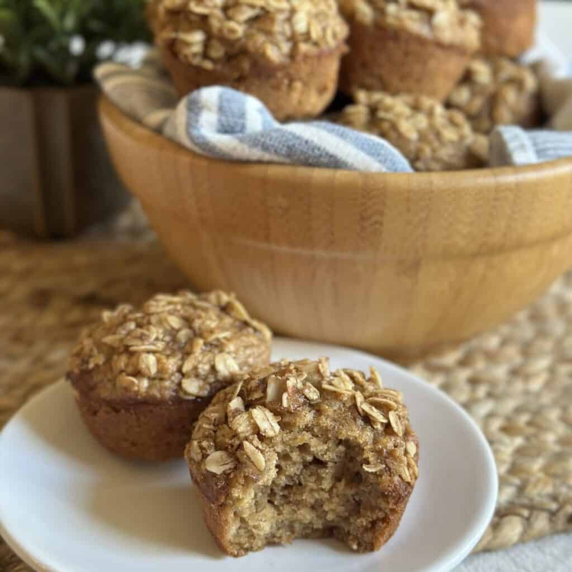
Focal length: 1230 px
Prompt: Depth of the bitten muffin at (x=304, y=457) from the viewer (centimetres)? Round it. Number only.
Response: 38

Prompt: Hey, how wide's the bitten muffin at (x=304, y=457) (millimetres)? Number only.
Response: 70

